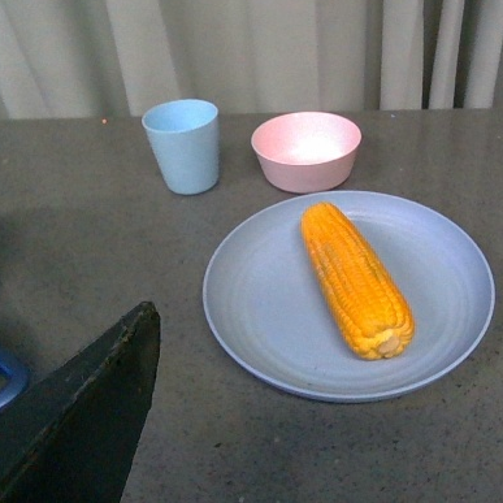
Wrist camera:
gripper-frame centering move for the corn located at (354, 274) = right by 1 cm, down by 17 cm
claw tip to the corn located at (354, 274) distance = 28 cm
